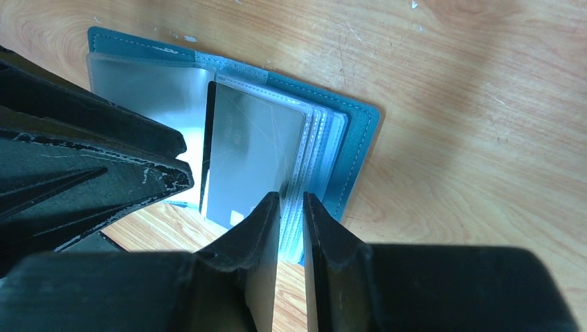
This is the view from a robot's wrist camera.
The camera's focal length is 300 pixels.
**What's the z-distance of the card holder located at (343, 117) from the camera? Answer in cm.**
13.3

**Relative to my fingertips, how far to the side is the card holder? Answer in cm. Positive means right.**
3.0

